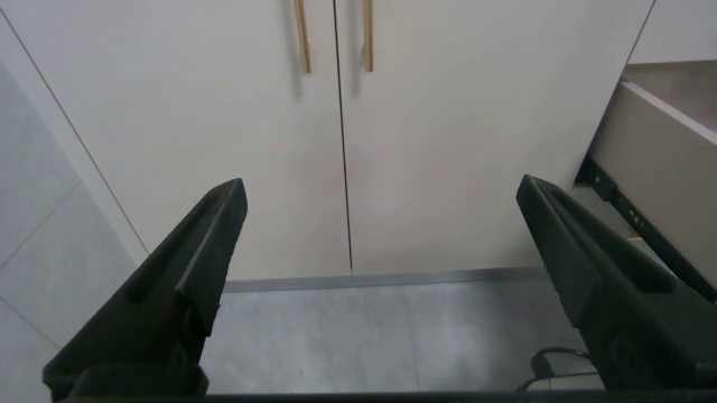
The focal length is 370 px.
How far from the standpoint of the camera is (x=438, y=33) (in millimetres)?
485

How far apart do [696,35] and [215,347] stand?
102.5 centimetres

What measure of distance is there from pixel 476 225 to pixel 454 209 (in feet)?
0.226

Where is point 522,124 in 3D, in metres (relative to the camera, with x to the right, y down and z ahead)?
(0.262, -0.132, 0.583)

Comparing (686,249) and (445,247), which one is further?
(445,247)

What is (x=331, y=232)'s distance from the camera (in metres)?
0.732

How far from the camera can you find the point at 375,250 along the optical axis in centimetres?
77.6

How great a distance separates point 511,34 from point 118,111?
1.879 ft

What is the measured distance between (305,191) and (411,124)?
223mm

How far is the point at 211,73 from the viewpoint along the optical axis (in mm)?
507

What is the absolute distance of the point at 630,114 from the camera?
53.9 cm

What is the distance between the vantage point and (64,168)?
57.4 centimetres

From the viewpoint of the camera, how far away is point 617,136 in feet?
1.860

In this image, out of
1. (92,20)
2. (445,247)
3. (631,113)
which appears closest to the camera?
(92,20)

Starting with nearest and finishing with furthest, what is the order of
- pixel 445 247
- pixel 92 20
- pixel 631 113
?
pixel 92 20, pixel 631 113, pixel 445 247

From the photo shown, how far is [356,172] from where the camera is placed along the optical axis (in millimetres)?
637

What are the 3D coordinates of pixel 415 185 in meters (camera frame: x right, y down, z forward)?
(0.101, -0.039, 0.660)

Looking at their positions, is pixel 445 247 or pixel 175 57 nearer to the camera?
pixel 175 57

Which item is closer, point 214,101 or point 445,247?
point 214,101

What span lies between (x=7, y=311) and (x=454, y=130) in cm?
68.2

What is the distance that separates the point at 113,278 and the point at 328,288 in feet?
1.532

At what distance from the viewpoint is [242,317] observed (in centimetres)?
87.9

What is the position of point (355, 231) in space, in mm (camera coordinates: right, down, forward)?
(-6, 49, 734)
